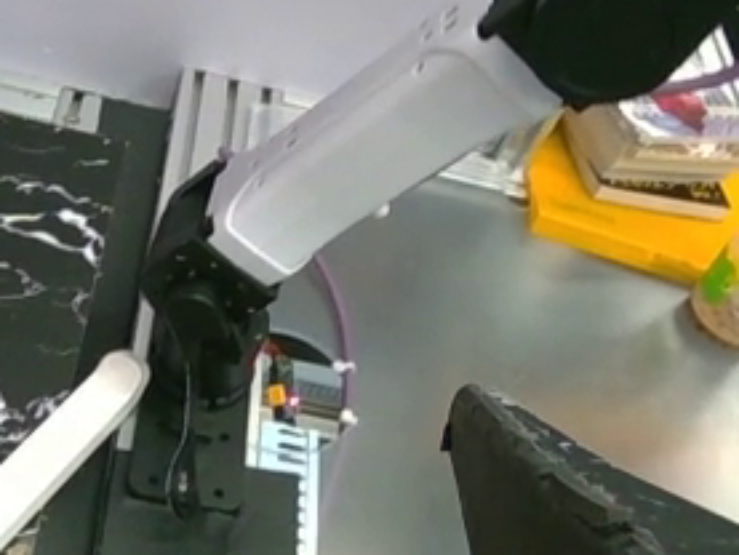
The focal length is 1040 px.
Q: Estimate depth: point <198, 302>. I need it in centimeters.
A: Depth: 56.3 centimeters.
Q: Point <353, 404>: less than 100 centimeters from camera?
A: yes
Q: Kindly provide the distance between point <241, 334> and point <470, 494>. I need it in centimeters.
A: It comes to 46.4 centimeters.
